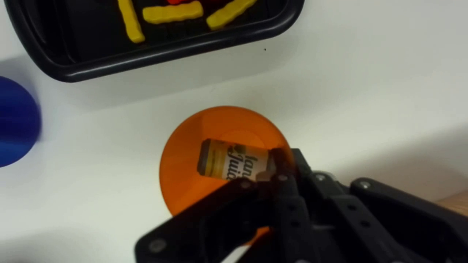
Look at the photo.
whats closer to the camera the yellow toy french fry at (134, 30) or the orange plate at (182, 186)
the orange plate
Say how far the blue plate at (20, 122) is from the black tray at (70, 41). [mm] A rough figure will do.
around 93 mm
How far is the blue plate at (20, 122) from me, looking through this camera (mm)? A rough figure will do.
around 259 mm
